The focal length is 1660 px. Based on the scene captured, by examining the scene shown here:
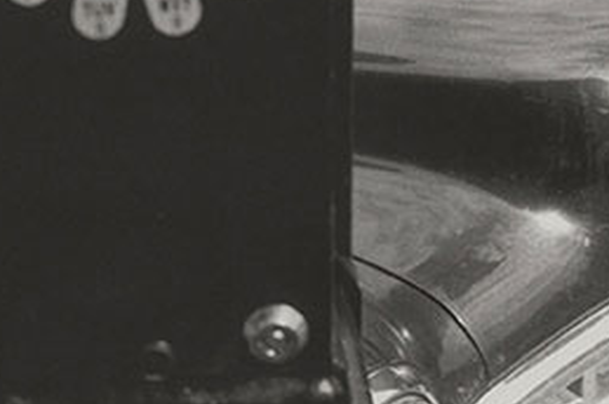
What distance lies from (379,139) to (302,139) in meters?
1.01

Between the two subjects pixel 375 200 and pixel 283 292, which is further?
pixel 375 200

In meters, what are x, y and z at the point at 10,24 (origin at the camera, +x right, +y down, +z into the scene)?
(-0.13, -0.08, 0.72)

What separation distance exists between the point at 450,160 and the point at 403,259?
0.53ft

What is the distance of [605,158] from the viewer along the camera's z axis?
1.75 m

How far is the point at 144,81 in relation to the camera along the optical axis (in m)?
0.74

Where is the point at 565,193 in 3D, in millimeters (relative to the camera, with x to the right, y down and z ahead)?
(268, -8, 1738)

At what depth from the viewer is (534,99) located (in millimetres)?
1755

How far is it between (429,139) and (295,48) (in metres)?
1.02

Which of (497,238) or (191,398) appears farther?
(497,238)

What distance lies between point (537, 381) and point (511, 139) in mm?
278

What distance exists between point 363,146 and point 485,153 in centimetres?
13

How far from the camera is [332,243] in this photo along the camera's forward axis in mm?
795

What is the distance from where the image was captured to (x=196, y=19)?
730mm

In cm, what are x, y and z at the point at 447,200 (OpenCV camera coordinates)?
(15, 0, 171)

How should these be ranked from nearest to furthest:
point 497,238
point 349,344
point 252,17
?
1. point 252,17
2. point 349,344
3. point 497,238

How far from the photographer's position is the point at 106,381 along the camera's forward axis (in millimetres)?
799

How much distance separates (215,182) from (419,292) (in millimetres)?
864

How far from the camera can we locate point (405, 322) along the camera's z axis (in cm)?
157

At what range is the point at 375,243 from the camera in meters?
1.64

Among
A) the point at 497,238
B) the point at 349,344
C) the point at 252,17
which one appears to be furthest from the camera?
the point at 497,238

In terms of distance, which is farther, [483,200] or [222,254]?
[483,200]

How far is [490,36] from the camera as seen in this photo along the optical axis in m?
1.87
